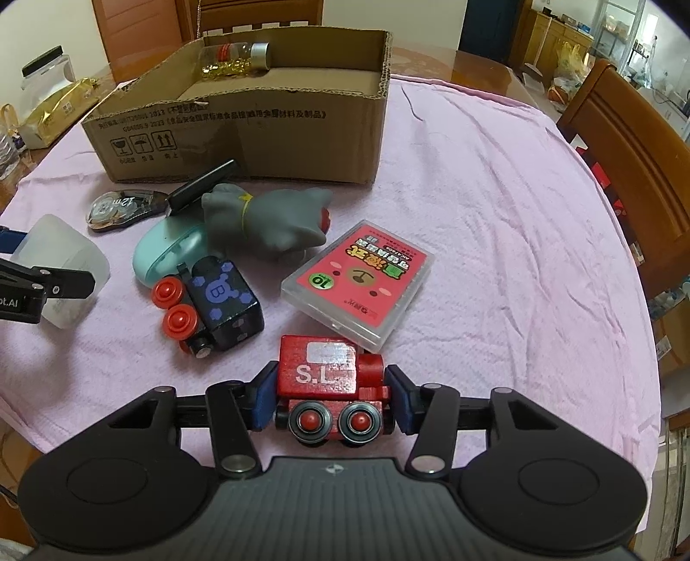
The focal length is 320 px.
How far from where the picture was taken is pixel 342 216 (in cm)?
21.7

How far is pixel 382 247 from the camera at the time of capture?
0.180m

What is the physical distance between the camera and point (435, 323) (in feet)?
0.584

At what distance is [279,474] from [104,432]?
4.8 cm

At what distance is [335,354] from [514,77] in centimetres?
61.3

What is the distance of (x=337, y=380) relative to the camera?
13.1 cm

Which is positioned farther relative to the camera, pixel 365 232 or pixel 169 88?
pixel 169 88

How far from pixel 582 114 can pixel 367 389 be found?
572mm

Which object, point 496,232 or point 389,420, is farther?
point 496,232

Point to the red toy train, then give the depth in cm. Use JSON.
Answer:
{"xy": [330, 371], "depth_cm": 13.3}

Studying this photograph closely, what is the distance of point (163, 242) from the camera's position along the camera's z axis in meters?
0.177

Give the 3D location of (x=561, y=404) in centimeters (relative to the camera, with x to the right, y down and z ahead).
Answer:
(13.5, 6.5, 14.9)

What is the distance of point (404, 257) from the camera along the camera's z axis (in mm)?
177

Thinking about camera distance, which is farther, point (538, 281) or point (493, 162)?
point (493, 162)

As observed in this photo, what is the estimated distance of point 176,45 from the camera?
49.6 centimetres

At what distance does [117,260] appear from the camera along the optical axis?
19.6cm

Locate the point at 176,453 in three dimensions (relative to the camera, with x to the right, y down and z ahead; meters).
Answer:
(-0.036, 0.036, 0.060)

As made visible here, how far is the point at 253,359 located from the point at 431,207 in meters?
0.162
